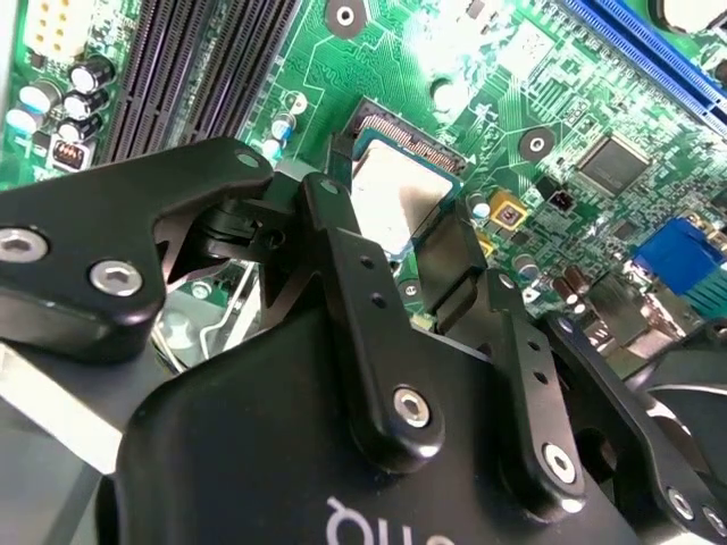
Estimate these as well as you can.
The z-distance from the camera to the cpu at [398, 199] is 15.3 centimetres.
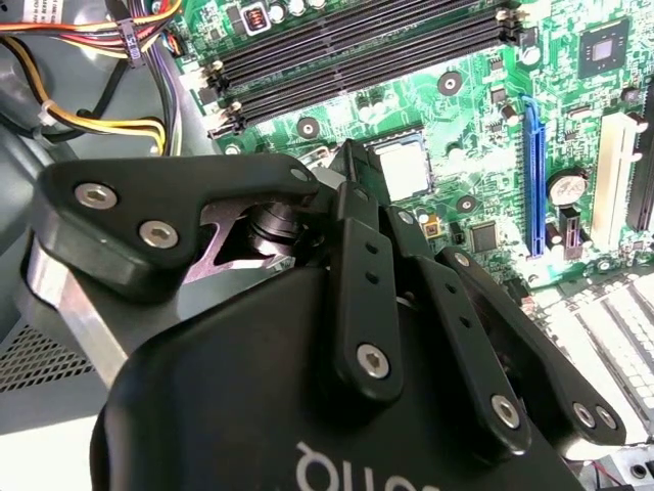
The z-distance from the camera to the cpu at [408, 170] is 22.5 centimetres.
